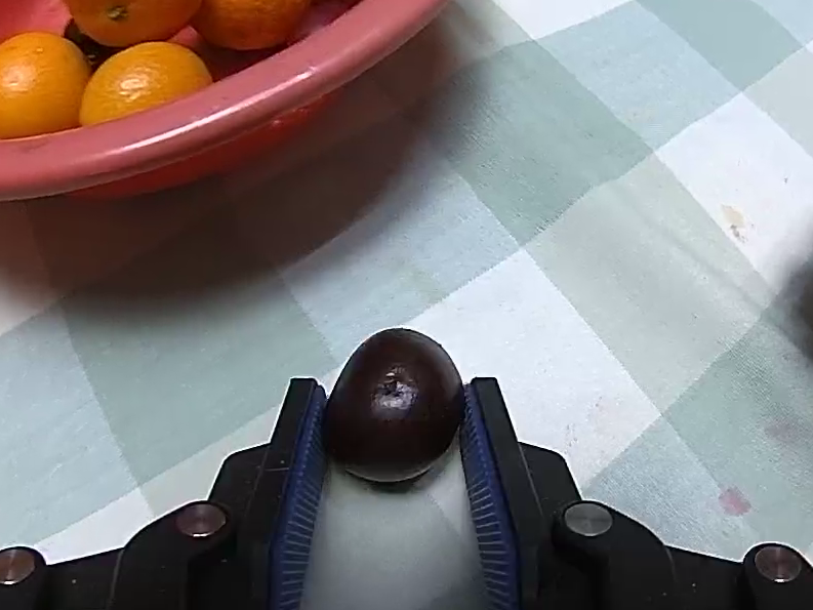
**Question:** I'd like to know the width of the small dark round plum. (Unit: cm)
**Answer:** The width across the small dark round plum works out to 2.5 centimeters.

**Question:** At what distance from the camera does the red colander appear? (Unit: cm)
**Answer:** In camera coordinates, the red colander has a depth of 9.7 centimeters.

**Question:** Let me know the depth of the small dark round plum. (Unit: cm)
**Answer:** The z-distance from the camera to the small dark round plum is 10.7 centimeters.

